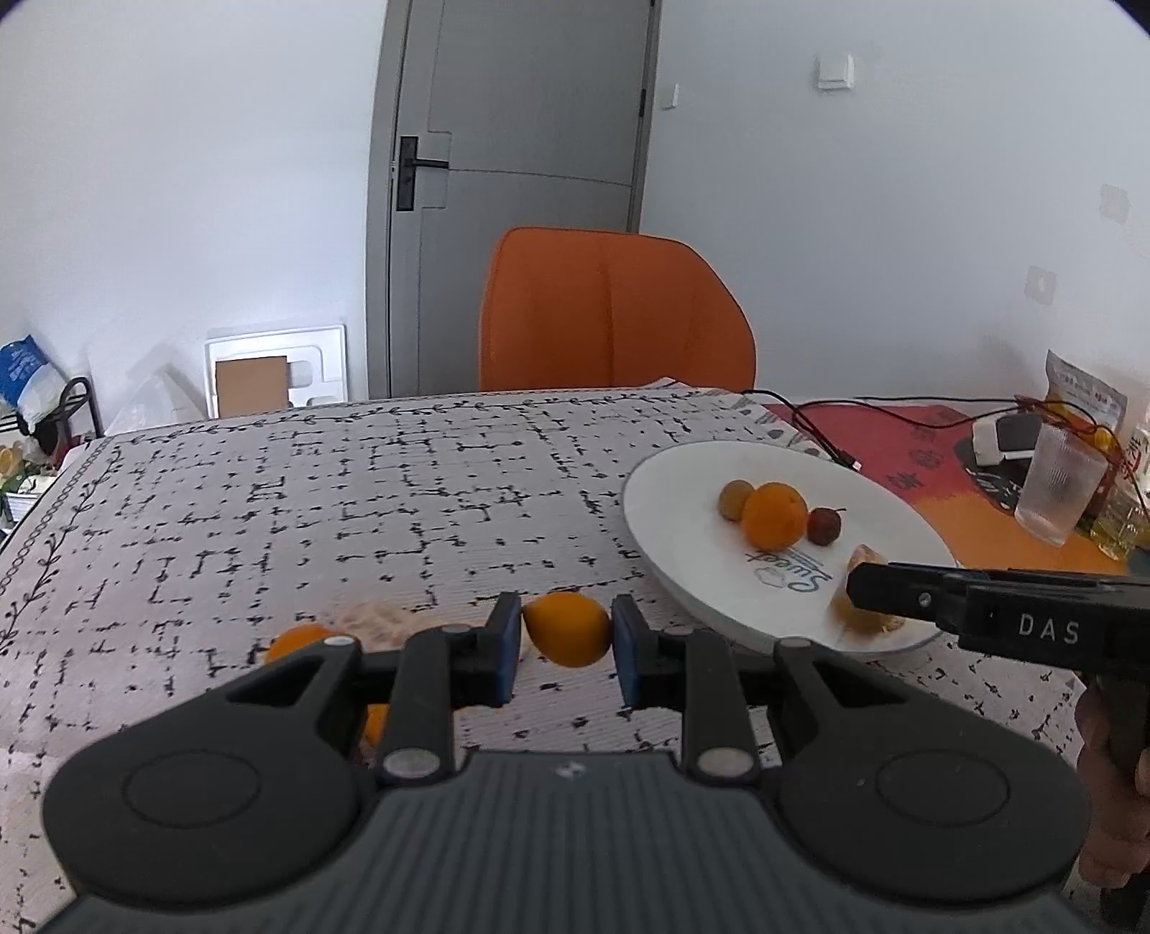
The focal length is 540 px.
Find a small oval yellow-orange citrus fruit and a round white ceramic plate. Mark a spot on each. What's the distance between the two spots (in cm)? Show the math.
Small oval yellow-orange citrus fruit: at (568, 627), depth ≈ 13.3 cm
Round white ceramic plate: at (760, 598), depth ≈ 27.0 cm
Offset in the image plane ≈ 10.6 cm
Depth offset = 27.0 - 13.3 = 13.7 cm
Total distance = √(offset in the image plane² + depth offset²) = √(10.6² + 13.7²) = 17.3 cm
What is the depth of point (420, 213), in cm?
141.2
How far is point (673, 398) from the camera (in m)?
0.540
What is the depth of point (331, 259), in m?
1.389
